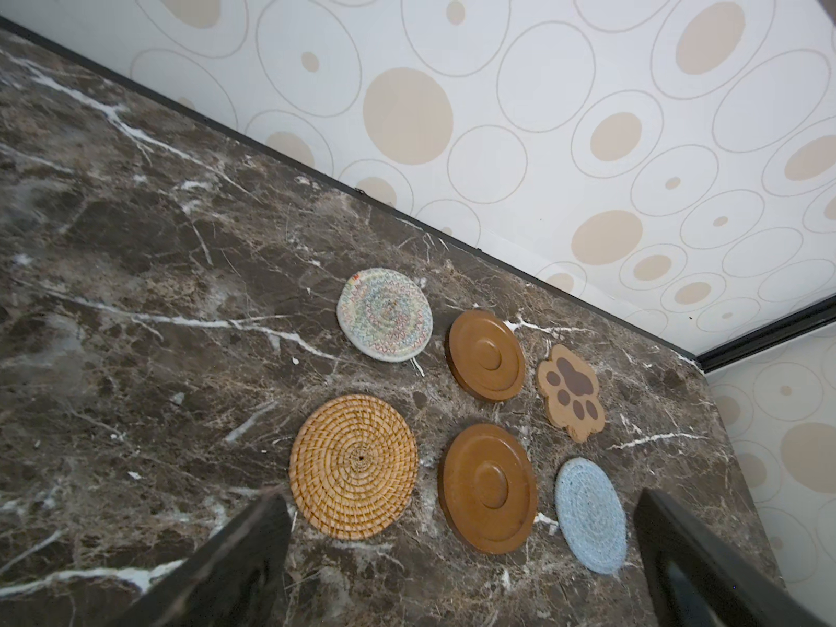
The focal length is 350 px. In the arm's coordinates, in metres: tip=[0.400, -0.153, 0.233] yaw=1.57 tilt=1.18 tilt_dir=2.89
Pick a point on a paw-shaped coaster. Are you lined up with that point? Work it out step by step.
Paw-shaped coaster: at (566, 377)
Where the gripper would land if lowered vertically: (295, 567)
Error right in the picture: about 0.295 m
Error up in the picture: about 0.207 m
Picture right, in the arm's axes = (cos(yaw), sin(yaw)) = (cos(1.57), sin(1.57)) = (0.001, 1.000)
Picture up, in the arm's axes = (-sin(yaw), cos(yaw)) = (-1.000, 0.001)
Move = error right * picture right + error up * picture up = 0.295 * (0.001, 1.000) + 0.207 * (-1.000, 0.001) = (-0.207, 0.295) m
New position = tip + move = (0.400, -0.153) + (-0.207, 0.295) = (0.193, 0.142) m
Distance to move = sqrt((-0.207)^2 + 0.295^2) = 0.360 m
Lined up (within 0.02 m)? 0.360 >= 0.02, so no
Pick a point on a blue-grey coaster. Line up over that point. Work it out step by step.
Blue-grey coaster: at (590, 510)
Where the gripper would land if lowered vertically: (295, 567)
Error right in the picture: about 0.299 m
Error up in the picture: about 0.055 m
Picture right, in the arm's axes = (cos(yaw), sin(yaw)) = (cos(1.57), sin(1.57)) = (0.001, 1.000)
Picture up, in the arm's axes = (-sin(yaw), cos(yaw)) = (-1.000, 0.001)
Move = error right * picture right + error up * picture up = 0.299 * (0.001, 1.000) + 0.055 * (-1.000, 0.001) = (-0.055, 0.299) m
New position = tip + move = (0.400, -0.153) + (-0.055, 0.299) = (0.345, 0.146) m
Distance to move = sqrt((-0.055)^2 + 0.299^2) = 0.304 m
Lined up before the move (within 0.02 m)? 0.304 >= 0.02, so no
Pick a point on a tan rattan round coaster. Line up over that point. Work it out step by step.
Tan rattan round coaster: at (353, 460)
Where the gripper would land if lowered vertically: (295, 567)
Error right in the picture: about 0.027 m
Error up in the picture: about 0.070 m
Picture right, in the arm's axes = (cos(yaw), sin(yaw)) = (cos(1.57), sin(1.57)) = (0.001, 1.000)
Picture up, in the arm's axes = (-sin(yaw), cos(yaw)) = (-1.000, 0.001)
Move = error right * picture right + error up * picture up = 0.027 * (0.001, 1.000) + 0.070 * (-1.000, 0.001) = (-0.070, 0.027) m
New position = tip + move = (0.400, -0.153) + (-0.070, 0.027) = (0.330, -0.126) m
Distance to move = sqrt((-0.070)^2 + 0.027^2) = 0.075 m
Lined up before the move (within 0.02 m)? 0.075 >= 0.02, so no
